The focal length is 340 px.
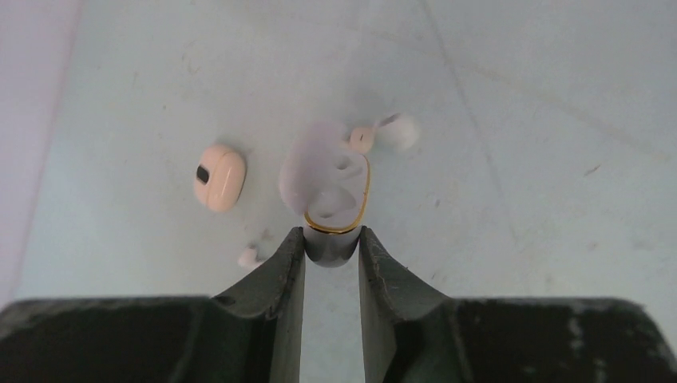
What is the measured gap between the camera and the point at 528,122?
0.176m

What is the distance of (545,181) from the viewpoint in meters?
0.172

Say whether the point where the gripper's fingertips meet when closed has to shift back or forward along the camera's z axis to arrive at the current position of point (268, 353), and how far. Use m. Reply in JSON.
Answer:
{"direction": "back", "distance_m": 0.093}

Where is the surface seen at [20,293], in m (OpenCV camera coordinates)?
(-0.555, 0.175, 0.589)

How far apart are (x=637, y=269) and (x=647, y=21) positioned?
0.362 feet

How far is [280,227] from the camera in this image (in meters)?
0.267

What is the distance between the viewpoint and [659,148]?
0.149 m

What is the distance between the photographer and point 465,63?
192 mm

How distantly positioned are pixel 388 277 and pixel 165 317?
65mm

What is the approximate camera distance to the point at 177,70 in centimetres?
33.8

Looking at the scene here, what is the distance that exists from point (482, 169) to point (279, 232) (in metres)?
0.154

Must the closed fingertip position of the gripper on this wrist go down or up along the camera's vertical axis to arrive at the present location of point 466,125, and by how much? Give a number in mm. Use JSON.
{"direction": "up", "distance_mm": 55}

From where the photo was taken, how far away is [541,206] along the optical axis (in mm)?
173

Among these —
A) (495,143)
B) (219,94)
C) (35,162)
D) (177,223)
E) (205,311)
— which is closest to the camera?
(205,311)

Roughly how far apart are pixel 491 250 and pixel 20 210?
2.293 ft

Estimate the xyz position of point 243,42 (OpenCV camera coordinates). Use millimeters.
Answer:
(-82, -126, 287)

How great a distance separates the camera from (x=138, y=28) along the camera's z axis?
1.233ft

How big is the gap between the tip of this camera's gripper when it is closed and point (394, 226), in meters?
0.076

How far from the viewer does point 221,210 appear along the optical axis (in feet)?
0.926

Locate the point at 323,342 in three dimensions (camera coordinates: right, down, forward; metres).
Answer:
(-0.012, 0.108, 0.246)

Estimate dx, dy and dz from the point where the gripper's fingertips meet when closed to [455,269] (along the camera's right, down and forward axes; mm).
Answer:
(68, 27, 47)

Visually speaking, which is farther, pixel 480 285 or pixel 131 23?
pixel 131 23

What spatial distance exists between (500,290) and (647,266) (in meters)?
0.063

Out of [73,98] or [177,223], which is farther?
[73,98]

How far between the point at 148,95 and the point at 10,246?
1.460 ft

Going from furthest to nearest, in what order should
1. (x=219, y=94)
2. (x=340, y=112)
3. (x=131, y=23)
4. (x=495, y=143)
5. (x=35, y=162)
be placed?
(x=35, y=162) > (x=131, y=23) > (x=219, y=94) > (x=340, y=112) > (x=495, y=143)

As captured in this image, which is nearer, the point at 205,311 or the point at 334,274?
the point at 205,311
